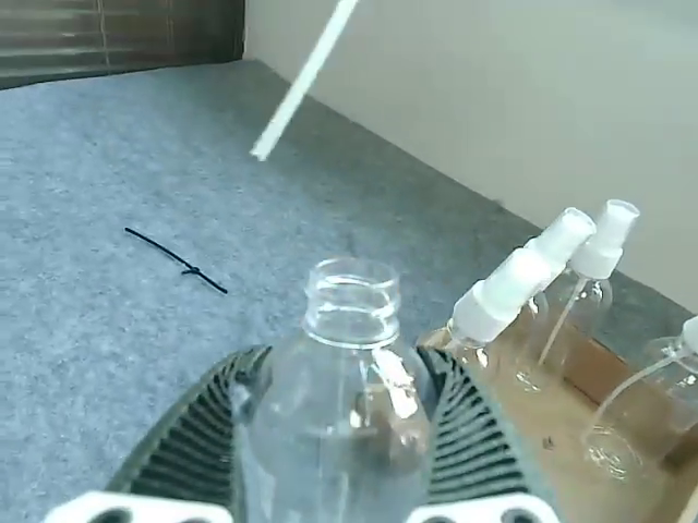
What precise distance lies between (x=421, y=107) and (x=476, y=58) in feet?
0.28

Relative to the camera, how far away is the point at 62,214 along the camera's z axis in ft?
1.31

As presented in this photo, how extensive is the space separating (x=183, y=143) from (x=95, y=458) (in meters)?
0.35

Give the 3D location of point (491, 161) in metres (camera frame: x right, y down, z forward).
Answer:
(0.136, -0.105, 0.516)

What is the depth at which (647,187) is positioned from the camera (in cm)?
42.3

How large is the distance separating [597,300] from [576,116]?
0.23 metres

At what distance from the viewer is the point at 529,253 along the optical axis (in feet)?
0.65

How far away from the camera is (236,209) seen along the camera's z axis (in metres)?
0.44

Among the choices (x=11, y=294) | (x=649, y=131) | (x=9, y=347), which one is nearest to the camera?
(x=9, y=347)

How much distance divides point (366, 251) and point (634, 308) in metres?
0.23

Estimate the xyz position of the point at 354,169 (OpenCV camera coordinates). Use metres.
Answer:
(-0.007, -0.101, 0.534)

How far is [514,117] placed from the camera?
482 mm

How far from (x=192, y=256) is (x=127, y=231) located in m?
0.06

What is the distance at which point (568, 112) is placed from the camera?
445 mm

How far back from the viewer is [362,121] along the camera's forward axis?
62.0 centimetres

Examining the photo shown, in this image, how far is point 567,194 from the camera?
0.47 metres

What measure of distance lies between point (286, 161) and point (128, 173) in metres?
0.15

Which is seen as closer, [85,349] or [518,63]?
[85,349]

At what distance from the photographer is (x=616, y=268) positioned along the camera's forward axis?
465 millimetres

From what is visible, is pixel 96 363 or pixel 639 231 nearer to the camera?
pixel 96 363

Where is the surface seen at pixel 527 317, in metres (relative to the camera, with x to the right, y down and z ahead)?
(0.088, 0.030, 0.263)

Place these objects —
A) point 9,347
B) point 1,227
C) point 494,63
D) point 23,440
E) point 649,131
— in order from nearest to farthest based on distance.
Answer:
point 23,440
point 9,347
point 1,227
point 649,131
point 494,63

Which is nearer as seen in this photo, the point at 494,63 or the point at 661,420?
the point at 661,420
